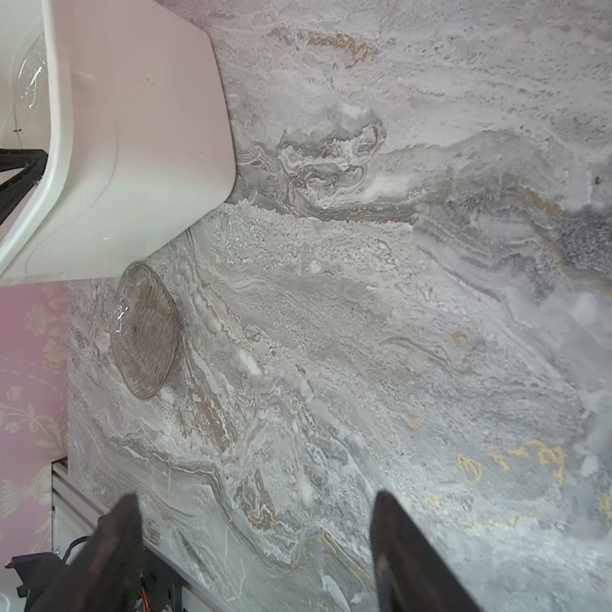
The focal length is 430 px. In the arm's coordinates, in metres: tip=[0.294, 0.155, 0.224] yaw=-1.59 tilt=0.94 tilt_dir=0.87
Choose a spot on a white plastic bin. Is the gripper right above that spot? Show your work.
White plastic bin: at (140, 151)
Spot straight below the gripper: (526, 386)
Gap right in the image ≈ -0.227 m
Gap up in the image ≈ 0.156 m
Image right, in the arm's axes = (cos(yaw), sin(yaw)) = (cos(-1.59), sin(-1.59)) = (-0.019, -1.000)
Image up, in the arm's axes = (-sin(yaw), cos(yaw)) = (1.000, -0.019)
Move = gap right × image right + gap up × image up = -0.227 × (-0.019, -1.000) + 0.156 × (1.000, -0.019) = (0.160, 0.224) m
New position = tip + move = (0.294, 0.155) + (0.160, 0.224) = (0.454, 0.379) m
Distance to move = √(0.160² + 0.224²) = 0.275 m
Lined up (within 0.02 m)? 0.275 ≥ 0.02, so no
